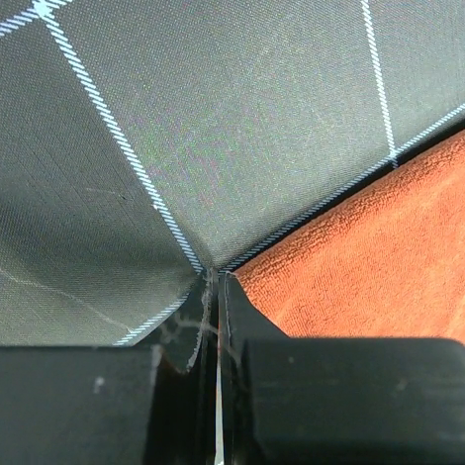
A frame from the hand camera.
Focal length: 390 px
**Find the left/right offset of the rust-brown towel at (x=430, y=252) relative to the tips of the gripper. (Unit: centimetres)**
right: 12.0 centimetres

**How far to go forward till I'm level with the rust-brown towel (centimetres)?**
around 4.8 centimetres

